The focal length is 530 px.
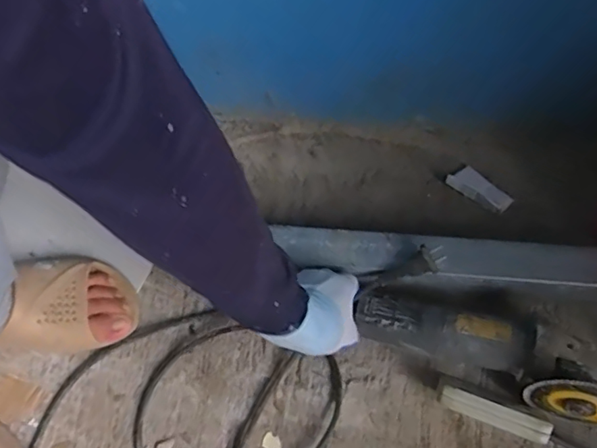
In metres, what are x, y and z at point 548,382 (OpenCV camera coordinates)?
(0.242, 0.153, 0.508)

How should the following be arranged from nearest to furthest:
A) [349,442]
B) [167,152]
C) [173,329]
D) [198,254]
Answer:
[167,152], [198,254], [349,442], [173,329]

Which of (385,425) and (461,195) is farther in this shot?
(461,195)

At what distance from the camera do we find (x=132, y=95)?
0.224 m

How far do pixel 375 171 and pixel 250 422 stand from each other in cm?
36.9

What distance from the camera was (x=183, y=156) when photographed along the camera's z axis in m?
0.271

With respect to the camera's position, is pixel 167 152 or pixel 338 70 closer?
pixel 167 152

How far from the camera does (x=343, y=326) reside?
0.502 meters

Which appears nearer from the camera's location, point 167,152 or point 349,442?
point 167,152

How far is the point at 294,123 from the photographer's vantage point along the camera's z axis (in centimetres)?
77.1

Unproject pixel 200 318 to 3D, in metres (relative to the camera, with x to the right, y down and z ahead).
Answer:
(-0.120, 0.115, 0.642)

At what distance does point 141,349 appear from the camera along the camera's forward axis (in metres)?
0.633

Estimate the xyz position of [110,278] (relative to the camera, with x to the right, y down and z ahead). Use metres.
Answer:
(-0.235, 0.068, 0.657)

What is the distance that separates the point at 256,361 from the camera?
2.022 ft

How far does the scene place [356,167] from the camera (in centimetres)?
74.3

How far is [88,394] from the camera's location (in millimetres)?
610

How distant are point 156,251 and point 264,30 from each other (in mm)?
414

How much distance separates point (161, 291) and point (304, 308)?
11.20 inches

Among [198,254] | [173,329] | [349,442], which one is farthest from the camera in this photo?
[173,329]

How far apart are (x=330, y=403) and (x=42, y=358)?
13.77 inches

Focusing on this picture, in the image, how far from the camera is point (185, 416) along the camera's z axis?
1.936 ft

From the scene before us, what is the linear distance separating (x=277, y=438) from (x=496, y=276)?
0.301m

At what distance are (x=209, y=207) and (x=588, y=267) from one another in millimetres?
457
